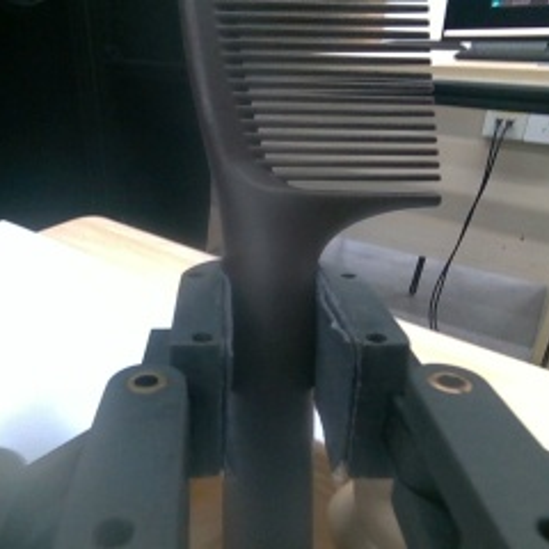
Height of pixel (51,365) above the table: 0.000 metres
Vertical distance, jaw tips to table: 0.119 metres
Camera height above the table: 0.178 metres
